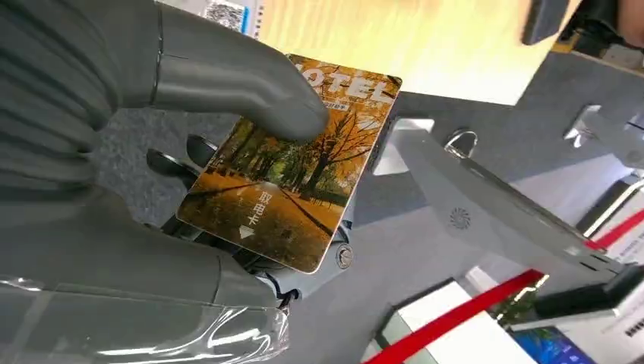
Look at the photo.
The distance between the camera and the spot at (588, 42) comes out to 6.7 feet.
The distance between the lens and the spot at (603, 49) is 7.0 feet.
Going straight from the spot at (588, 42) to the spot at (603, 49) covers 0.7 feet.
